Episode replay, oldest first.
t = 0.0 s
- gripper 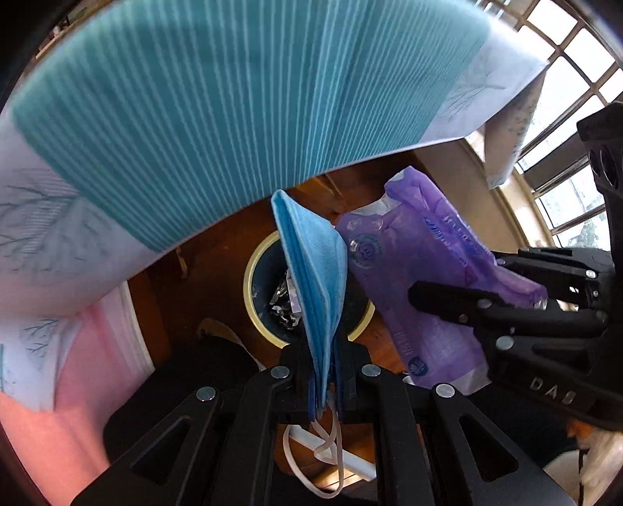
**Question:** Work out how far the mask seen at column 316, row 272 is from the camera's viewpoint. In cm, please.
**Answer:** 9 cm

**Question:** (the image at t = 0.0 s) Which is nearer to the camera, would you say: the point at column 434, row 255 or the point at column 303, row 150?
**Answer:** the point at column 434, row 255

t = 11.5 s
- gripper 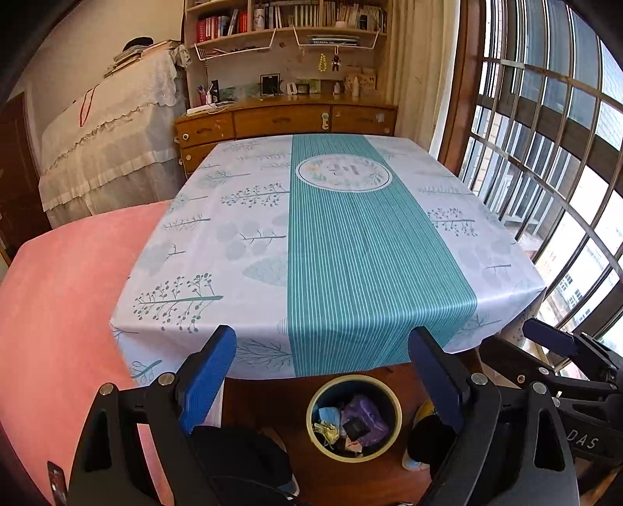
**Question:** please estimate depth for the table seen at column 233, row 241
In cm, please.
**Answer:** 32 cm

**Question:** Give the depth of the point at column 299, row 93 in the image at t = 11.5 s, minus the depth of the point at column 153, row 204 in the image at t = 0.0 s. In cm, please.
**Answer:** 113 cm

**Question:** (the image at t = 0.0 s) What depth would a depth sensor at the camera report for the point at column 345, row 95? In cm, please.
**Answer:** 14 cm

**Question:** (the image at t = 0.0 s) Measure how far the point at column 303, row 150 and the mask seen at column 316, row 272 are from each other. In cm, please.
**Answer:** 13 cm

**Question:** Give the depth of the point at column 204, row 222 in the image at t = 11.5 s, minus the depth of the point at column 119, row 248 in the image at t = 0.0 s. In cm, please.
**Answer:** 21 cm

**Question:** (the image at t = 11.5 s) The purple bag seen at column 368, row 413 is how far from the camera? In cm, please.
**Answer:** 56 cm

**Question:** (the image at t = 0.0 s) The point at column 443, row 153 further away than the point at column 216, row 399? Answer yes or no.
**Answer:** yes

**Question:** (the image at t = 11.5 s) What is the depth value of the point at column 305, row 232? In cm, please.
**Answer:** 34 cm

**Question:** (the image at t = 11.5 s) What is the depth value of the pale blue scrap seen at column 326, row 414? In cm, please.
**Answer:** 62 cm

